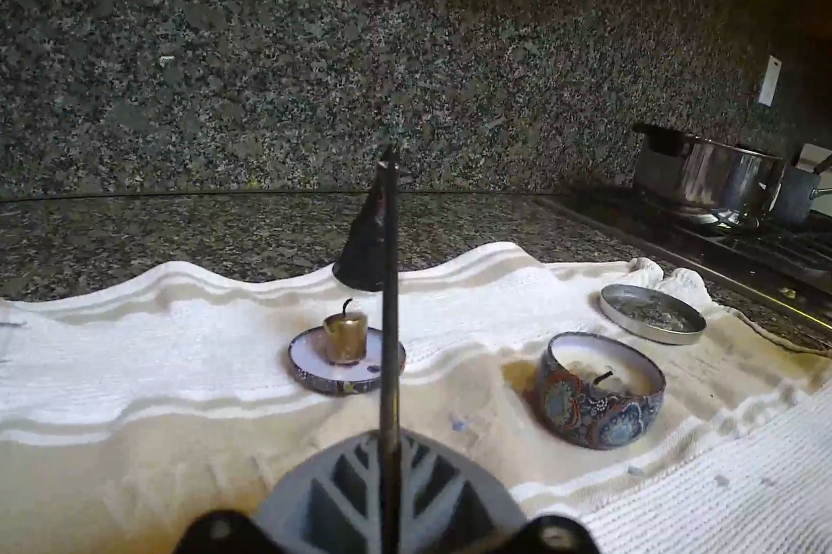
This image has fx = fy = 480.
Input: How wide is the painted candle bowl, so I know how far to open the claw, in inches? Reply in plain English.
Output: The width across the painted candle bowl works out to 2.2 inches.
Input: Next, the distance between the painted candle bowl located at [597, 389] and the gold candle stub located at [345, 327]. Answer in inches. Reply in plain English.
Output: The distance from the painted candle bowl located at [597, 389] to the gold candle stub located at [345, 327] is 4.8 inches.
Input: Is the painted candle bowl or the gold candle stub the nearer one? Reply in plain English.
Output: From the camera's viewpoint, the closer of the painted candle bowl and the gold candle stub is the painted candle bowl.
